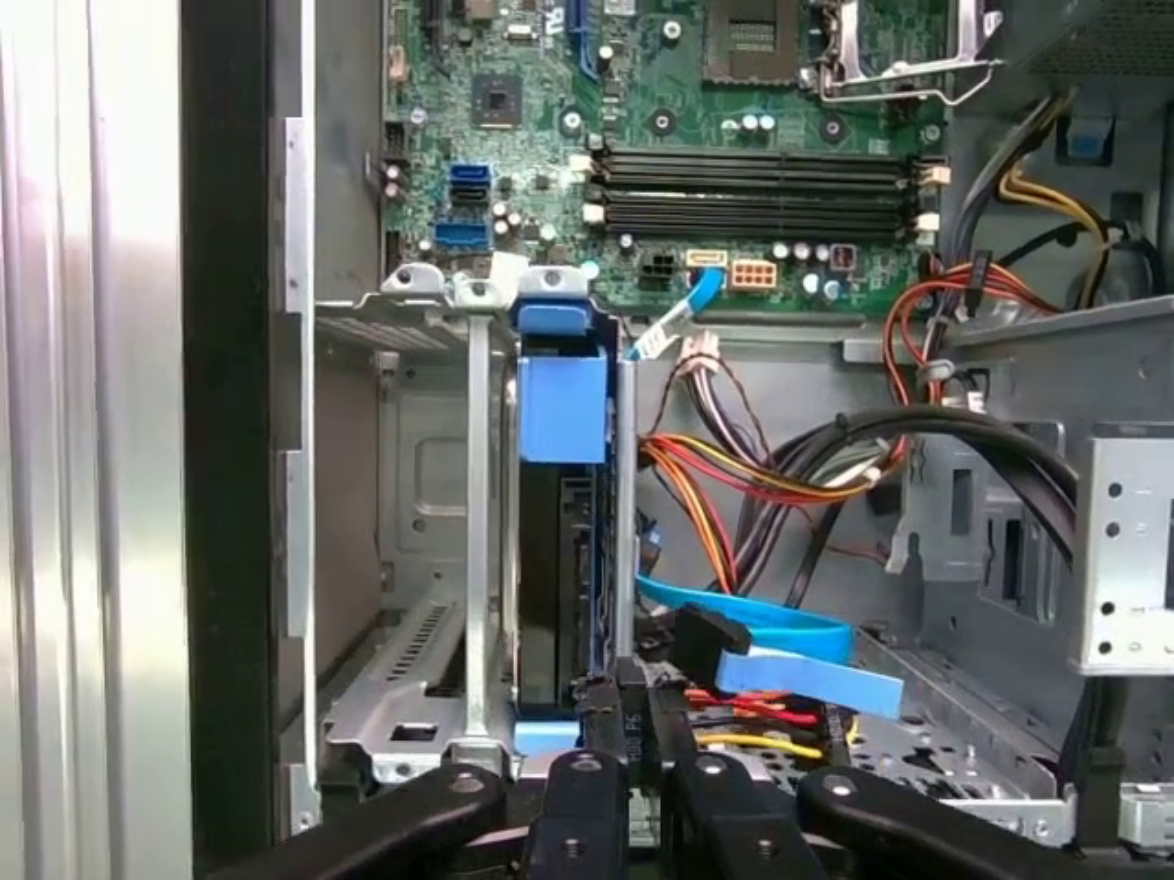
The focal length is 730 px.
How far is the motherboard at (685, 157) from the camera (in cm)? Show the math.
Actual span ≈ 23.6 cm
Edges: (382, 157), (938, 157)
Span in pixels = 938 - 382 = 556 px
Distance from the camera = focal length × actual span / span in pixels = 730 × 23.6 / 556 = 31.0 cm
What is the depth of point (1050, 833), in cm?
17.7
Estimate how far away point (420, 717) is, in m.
0.20
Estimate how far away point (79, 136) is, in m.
0.33
